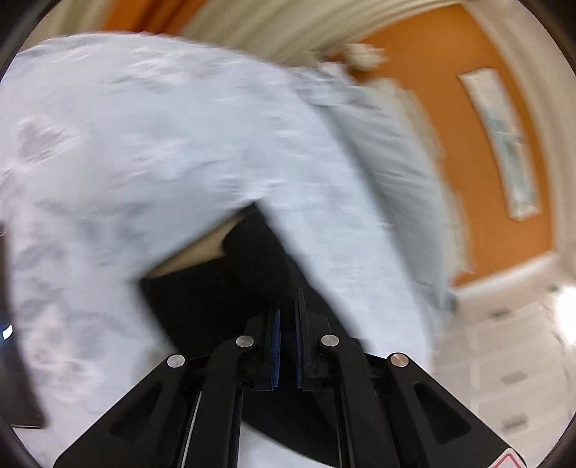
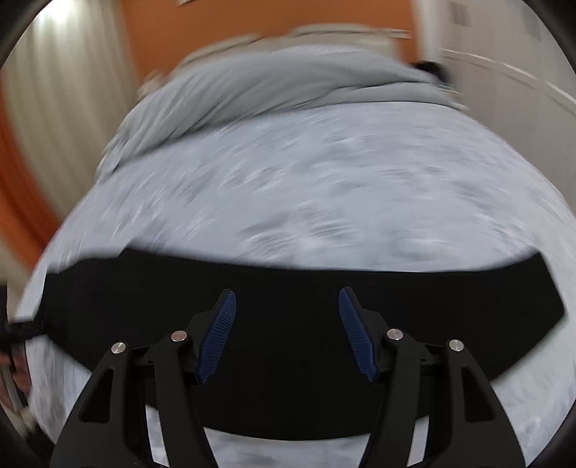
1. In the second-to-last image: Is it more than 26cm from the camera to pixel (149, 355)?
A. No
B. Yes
A
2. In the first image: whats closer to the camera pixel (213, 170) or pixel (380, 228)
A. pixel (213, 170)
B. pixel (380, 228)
A
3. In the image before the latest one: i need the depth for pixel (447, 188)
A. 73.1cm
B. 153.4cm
B
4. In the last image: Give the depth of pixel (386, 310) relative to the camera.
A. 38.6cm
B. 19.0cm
B
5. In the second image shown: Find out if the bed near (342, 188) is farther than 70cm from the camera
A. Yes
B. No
B
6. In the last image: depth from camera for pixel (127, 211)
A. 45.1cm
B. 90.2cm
A
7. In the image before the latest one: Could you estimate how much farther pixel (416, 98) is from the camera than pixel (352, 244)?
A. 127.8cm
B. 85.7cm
B
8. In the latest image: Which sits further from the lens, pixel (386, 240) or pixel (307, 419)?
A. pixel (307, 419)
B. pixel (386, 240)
B
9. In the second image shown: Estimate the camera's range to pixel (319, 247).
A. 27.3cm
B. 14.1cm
A
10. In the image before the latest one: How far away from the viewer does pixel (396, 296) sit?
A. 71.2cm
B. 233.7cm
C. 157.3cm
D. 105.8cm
A
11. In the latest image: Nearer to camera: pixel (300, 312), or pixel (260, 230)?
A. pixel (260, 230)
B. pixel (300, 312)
B
